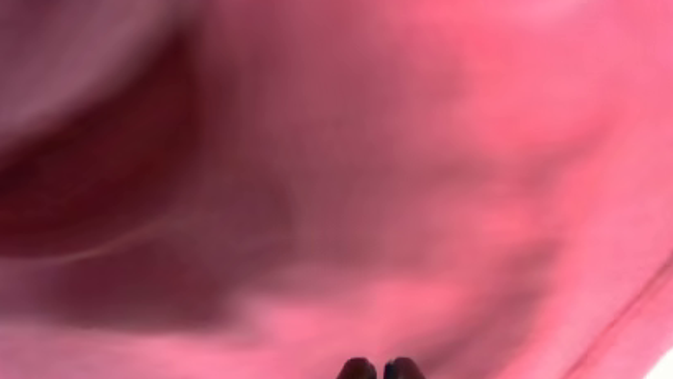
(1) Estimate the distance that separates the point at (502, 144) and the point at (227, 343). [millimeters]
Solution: 85 millimeters
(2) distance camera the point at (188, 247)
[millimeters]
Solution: 140 millimeters
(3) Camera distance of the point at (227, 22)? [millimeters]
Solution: 127 millimeters
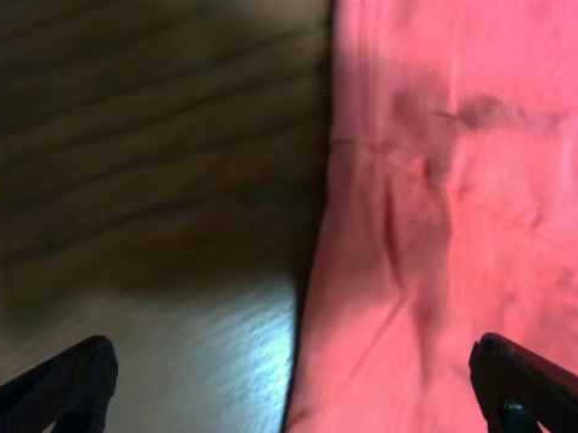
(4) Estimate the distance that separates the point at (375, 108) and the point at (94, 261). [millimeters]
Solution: 99 millimeters
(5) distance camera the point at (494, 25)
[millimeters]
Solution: 129 millimeters
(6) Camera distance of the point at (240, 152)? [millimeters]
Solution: 121 millimeters
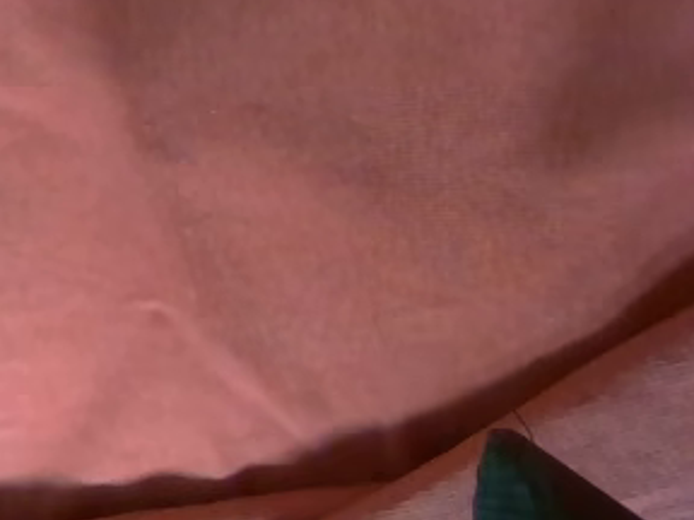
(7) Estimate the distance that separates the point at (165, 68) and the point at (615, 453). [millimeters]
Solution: 105 millimeters
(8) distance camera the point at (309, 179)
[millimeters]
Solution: 135 millimeters
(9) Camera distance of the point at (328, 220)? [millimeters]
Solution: 139 millimeters
